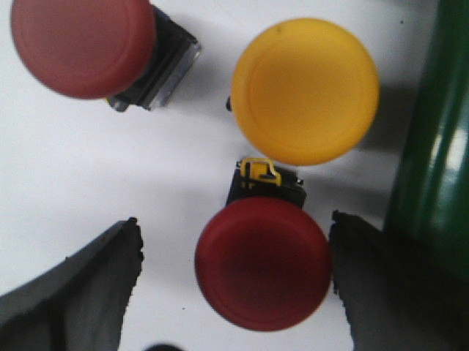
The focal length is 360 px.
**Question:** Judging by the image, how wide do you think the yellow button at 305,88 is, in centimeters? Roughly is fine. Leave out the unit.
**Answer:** 4

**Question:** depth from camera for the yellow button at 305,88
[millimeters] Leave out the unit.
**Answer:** 92

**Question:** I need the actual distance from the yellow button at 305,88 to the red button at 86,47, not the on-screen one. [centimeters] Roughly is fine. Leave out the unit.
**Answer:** 6

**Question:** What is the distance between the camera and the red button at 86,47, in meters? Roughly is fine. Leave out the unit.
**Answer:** 0.09

